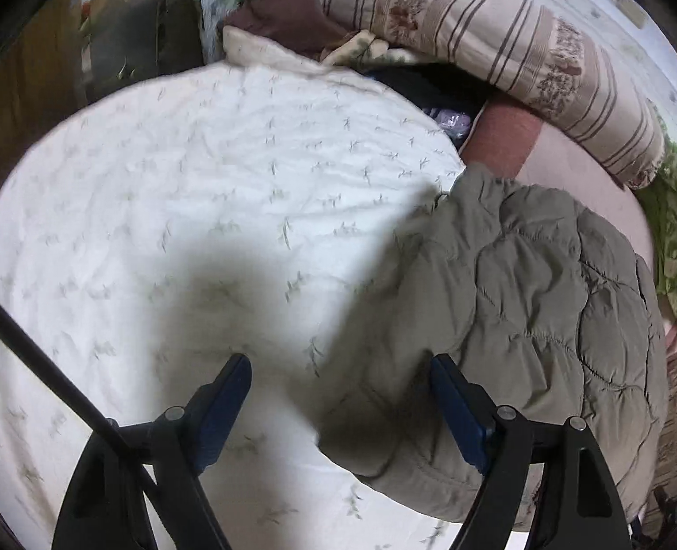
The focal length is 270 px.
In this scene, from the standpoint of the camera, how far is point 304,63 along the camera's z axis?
381mm

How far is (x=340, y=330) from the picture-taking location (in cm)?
18.8

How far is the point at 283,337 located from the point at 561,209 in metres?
0.258

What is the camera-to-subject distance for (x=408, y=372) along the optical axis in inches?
4.49

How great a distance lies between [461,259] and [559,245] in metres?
0.099

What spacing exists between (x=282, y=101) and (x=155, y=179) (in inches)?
9.23

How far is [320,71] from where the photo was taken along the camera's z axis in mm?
398

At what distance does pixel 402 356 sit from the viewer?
118 millimetres

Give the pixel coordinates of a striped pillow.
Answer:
[541, 54]

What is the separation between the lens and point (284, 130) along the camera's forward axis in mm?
313

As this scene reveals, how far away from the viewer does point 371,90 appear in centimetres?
40.8

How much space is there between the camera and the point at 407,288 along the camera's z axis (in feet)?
0.469

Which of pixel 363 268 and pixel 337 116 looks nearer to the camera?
pixel 363 268

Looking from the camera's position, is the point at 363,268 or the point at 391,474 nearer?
the point at 391,474

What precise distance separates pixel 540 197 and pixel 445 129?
0.324m

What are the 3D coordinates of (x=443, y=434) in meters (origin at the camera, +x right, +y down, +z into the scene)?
(0.043, 0.064, 0.091)

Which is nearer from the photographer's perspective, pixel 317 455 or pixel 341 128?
pixel 317 455

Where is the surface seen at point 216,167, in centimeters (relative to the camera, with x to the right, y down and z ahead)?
(-12.6, -11.1, 24.7)

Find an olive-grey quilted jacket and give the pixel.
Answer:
(541,307)
